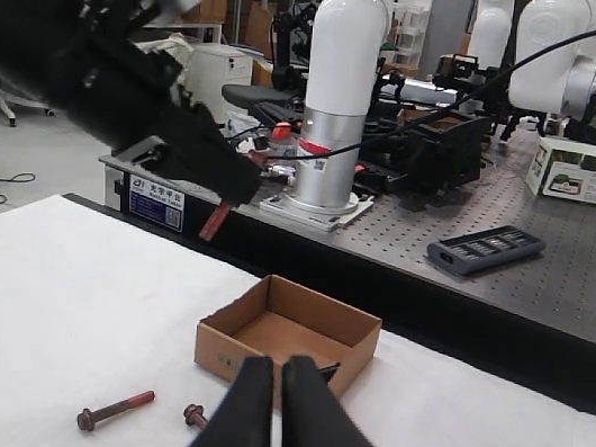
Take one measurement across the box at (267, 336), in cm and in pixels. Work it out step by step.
True span ≈ 17.2 cm
Edge pixels: (213, 314), (358, 375)
Span in pixels = √((358 - 213)² + (375 - 314)²) = 157 px
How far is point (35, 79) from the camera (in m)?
0.314
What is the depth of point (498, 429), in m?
0.563
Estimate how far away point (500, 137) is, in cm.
137.3
